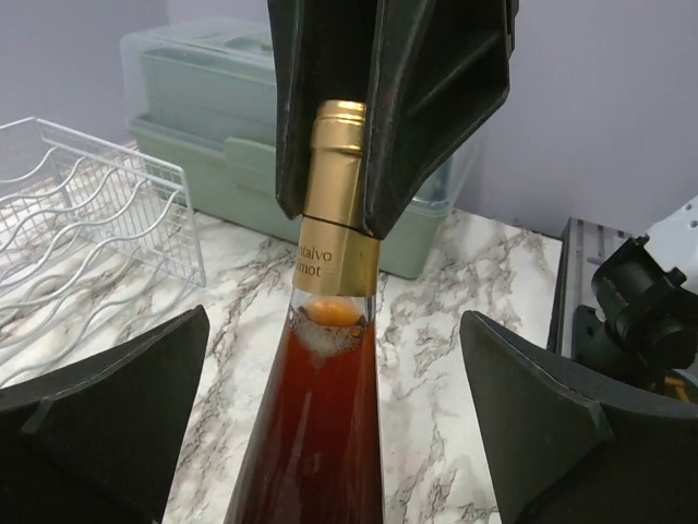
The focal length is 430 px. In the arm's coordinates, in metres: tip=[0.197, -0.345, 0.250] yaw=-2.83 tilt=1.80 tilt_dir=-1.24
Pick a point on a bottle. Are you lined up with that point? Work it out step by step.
Bottle: at (311, 469)
Where the gripper would land if lowered straight down: (333, 321)
Error right in the picture ≈ -0.005 m
Error up in the picture ≈ -0.037 m
Picture right, in the arm's axes = (cos(yaw), sin(yaw)) = (cos(-2.83), sin(-2.83)) = (-0.952, -0.307)
Picture up, in the arm's axes = (-sin(yaw), cos(yaw)) = (0.307, -0.952)
Move = error right × picture right + error up × picture up = -0.005 × (-0.952, -0.307) + (-0.037) × (0.307, -0.952) = (-0.007, 0.037) m
Target = tip + move = (0.197, -0.345) + (-0.007, 0.037) = (0.190, -0.308) m
Distance to move = √((-0.007)² + 0.037²) = 0.038 m
Lined up (within 0.02 m)? 0.038 ≥ 0.02, so no
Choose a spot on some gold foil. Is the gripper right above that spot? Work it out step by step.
Gold foil: at (338, 257)
Where the gripper would land if lowered straight down: (333, 321)
Error right in the picture ≈ 0.000 m
Error up in the picture ≈ 0.004 m
Picture right, in the arm's axes = (cos(yaw), sin(yaw)) = (cos(-2.83), sin(-2.83)) = (-0.952, -0.307)
Picture up, in the arm's axes = (-sin(yaw), cos(yaw)) = (0.307, -0.952)
Move = error right × picture right + error up × picture up = 0.000 × (-0.952, -0.307) + 0.004 × (0.307, -0.952) = (0.001, -0.004) m
Target = tip + move = (0.197, -0.345) + (0.001, -0.004) = (0.198, -0.349) m
Distance to move = √(0.001² + (-0.004)²) = 0.004 m
Lined up (within 0.02 m)? 0.004 < 0.02, so yes
